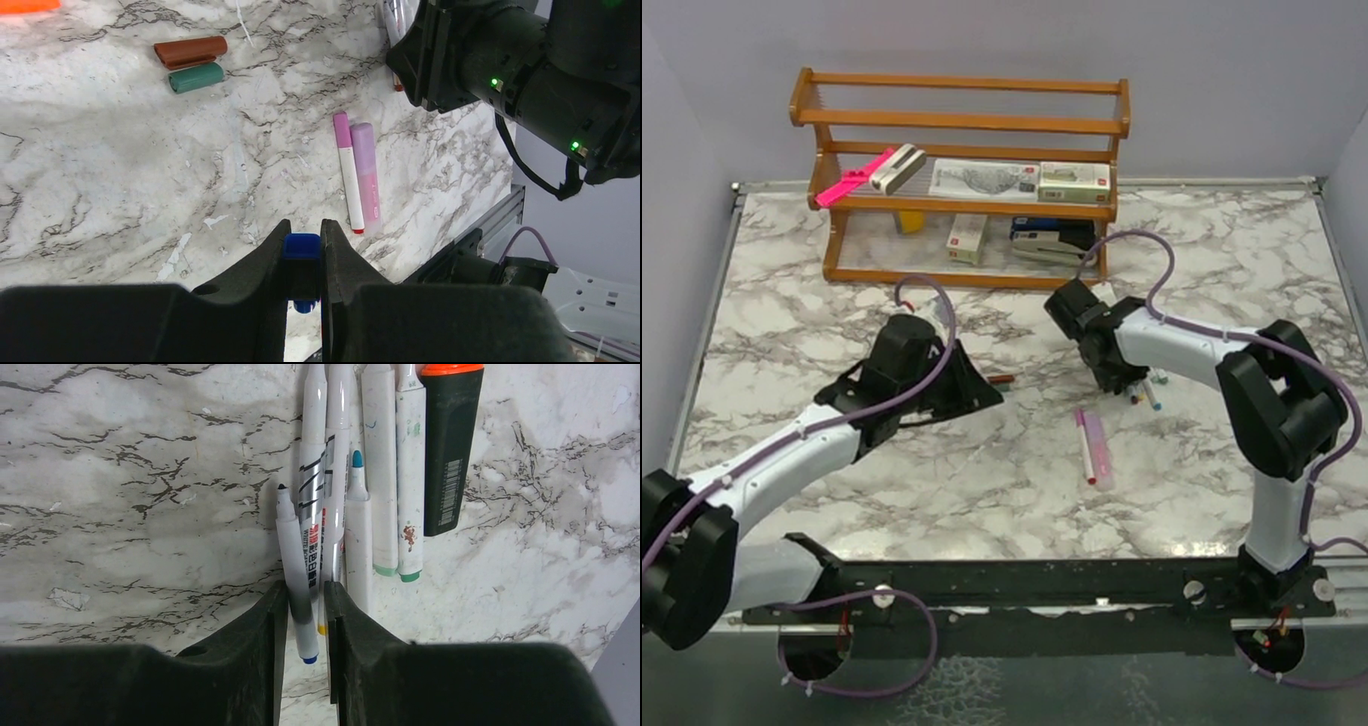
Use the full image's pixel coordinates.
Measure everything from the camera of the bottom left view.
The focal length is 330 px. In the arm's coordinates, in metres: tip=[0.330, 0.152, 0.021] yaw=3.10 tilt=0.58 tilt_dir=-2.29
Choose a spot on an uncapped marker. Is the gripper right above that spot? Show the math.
Uncapped marker: at (290, 552)
Spot straight below the gripper: (307, 587)
Gap right in the picture ≈ -0.009 m
Gap up in the picture ≈ 0.022 m
Picture right, in the arm's axes = (cos(yaw), sin(yaw)) = (cos(3.10), sin(3.10)) = (-0.999, 0.042)
Picture up, in the arm's axes = (-sin(yaw), cos(yaw)) = (-0.042, -0.999)
Move = gap right × picture right + gap up × picture up = -0.009 × (-0.999, 0.042) + 0.022 × (-0.042, -0.999) = (0.008, -0.022) m
New position = tip + move = (0.330, 0.152) + (0.008, -0.022) = (0.338, 0.130) m
Distance to move = √(0.008² + (-0.022)²) = 0.023 m
Lined up (within 0.02 m)? 0.023 ≥ 0.02, so no
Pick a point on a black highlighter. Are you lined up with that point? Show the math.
Black highlighter: at (449, 447)
Spot straight below the gripper: (307, 587)
Gap right in the picture ≈ 0.063 m
Gap up in the picture ≈ 0.060 m
Picture right, in the arm's axes = (cos(yaw), sin(yaw)) = (cos(3.10), sin(3.10)) = (-0.999, 0.042)
Picture up, in the arm's axes = (-sin(yaw), cos(yaw)) = (-0.042, -0.999)
Move = gap right × picture right + gap up × picture up = 0.063 × (-0.999, 0.042) + 0.060 × (-0.042, -0.999) = (-0.065, -0.057) m
New position = tip + move = (0.330, 0.152) + (-0.065, -0.057) = (0.265, 0.095) m
Distance to move = √((-0.065)² + (-0.057)²) = 0.086 m
Lined up (within 0.02 m)? 0.086 ≥ 0.02, so no
